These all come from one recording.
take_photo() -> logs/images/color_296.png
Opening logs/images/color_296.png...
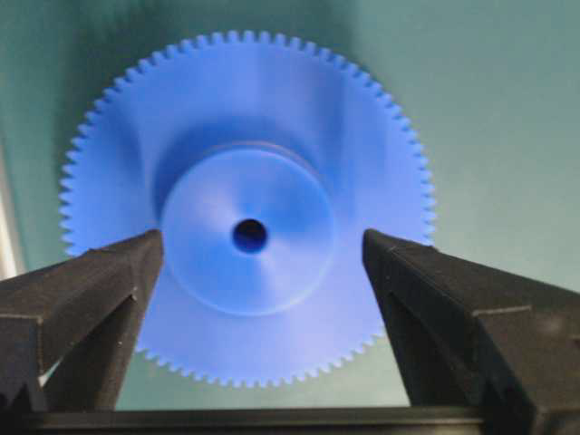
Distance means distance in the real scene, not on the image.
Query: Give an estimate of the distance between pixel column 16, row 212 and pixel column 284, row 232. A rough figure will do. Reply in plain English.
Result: The real-world distance between pixel column 16, row 212 and pixel column 284, row 232 is approximately 10 cm.
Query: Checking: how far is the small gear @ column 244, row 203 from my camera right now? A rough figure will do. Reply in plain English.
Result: The camera sees the small gear @ column 244, row 203 at a depth of 18 cm.
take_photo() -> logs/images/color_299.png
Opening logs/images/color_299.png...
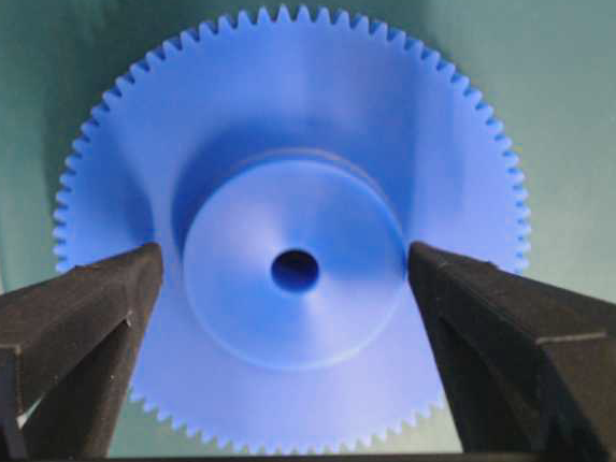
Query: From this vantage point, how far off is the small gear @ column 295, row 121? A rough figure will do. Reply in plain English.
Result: The small gear @ column 295, row 121 lies at roughly 16 cm from the camera.
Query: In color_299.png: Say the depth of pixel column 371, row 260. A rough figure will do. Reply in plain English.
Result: Seen from the camera, pixel column 371, row 260 lies at a depth of 17 cm.
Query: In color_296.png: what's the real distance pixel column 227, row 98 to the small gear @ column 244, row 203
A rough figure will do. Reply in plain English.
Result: Going straight from pixel column 227, row 98 to the small gear @ column 244, row 203 covers 3 cm.
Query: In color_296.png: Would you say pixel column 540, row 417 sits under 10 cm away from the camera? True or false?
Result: true
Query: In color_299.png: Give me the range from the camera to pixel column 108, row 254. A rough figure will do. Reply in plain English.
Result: Measured from the camera, pixel column 108, row 254 is 17 cm away.
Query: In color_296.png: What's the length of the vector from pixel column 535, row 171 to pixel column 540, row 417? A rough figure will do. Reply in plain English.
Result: In the real scene, pixel column 535, row 171 and pixel column 540, row 417 are separated by 15 cm, point to point.
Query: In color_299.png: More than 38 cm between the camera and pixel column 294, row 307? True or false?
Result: false
